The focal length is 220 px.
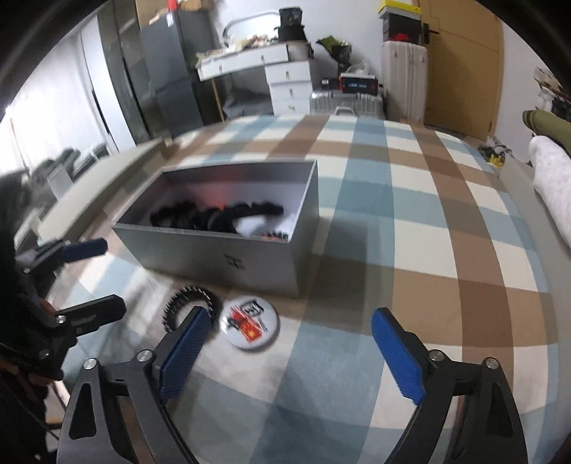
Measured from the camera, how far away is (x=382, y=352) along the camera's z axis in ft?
0.304

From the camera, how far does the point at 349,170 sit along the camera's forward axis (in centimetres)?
27.8

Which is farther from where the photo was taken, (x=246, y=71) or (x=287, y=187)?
(x=246, y=71)

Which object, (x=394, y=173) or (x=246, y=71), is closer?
(x=394, y=173)

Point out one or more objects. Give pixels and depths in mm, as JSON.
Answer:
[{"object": "round badge", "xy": [249, 323], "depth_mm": 149}]

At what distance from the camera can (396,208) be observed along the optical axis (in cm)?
22.0

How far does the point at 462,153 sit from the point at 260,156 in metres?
0.395

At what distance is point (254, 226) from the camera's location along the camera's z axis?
22.0 cm

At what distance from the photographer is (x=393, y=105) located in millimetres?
1154

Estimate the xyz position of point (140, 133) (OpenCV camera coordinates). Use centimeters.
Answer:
(-188.1, -142.5, 197.1)

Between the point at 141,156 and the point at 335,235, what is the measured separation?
43.1 centimetres

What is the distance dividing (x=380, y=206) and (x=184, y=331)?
21.9cm

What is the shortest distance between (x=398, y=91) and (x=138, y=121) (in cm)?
270.7

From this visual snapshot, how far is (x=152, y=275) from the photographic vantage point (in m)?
0.197

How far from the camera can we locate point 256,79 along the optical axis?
1664 mm

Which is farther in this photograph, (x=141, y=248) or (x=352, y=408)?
(x=141, y=248)

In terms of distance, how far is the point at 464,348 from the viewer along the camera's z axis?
11.5 centimetres

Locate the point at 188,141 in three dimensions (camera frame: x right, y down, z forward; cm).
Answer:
(-26.1, -26.8, 46.5)
